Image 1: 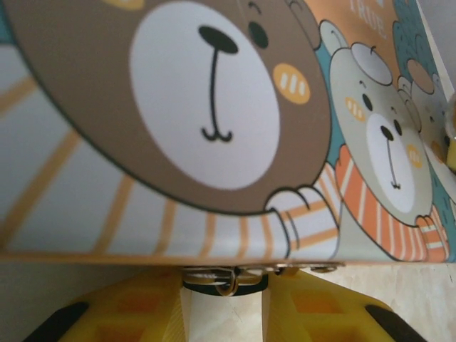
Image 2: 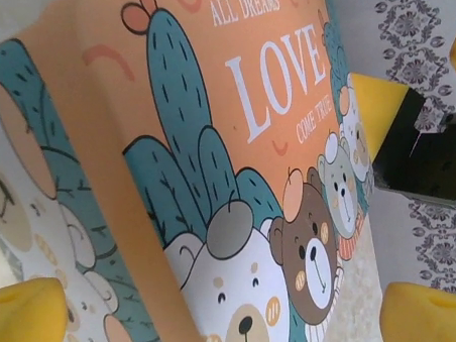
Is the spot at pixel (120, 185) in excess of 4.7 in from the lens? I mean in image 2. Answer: no
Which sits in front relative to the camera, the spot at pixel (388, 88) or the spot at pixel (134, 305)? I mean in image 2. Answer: the spot at pixel (134, 305)
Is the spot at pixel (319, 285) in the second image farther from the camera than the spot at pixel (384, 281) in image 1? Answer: no
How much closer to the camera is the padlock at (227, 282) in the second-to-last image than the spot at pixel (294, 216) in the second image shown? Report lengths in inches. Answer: 3 in
